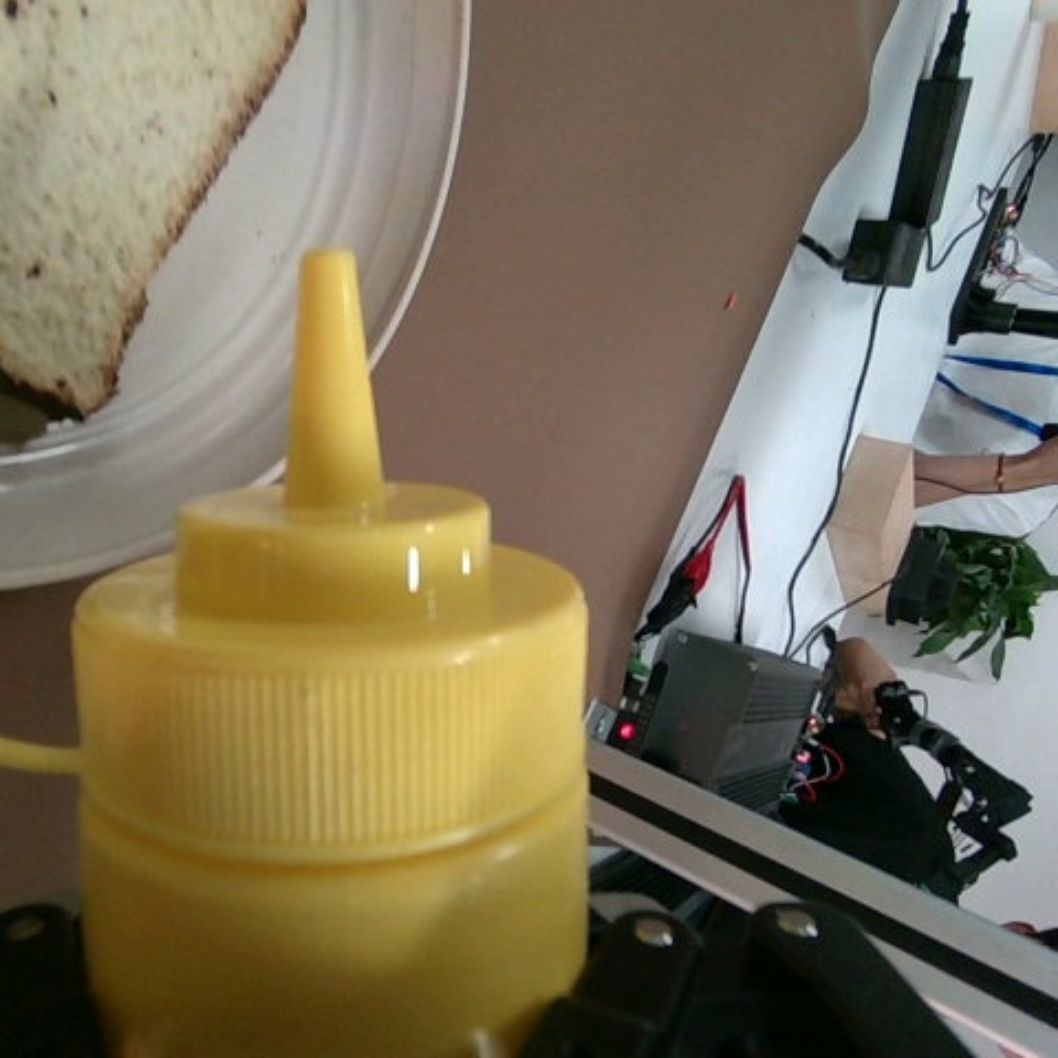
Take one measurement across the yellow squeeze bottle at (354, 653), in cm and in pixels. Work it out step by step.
Physical span ~ 5.2 cm
Opposite edges: (76, 653), (583, 653)
Span in pixels = 583 - 76 = 507 px
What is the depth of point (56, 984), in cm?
9.5
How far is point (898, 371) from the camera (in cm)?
89.3
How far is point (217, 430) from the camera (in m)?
0.183
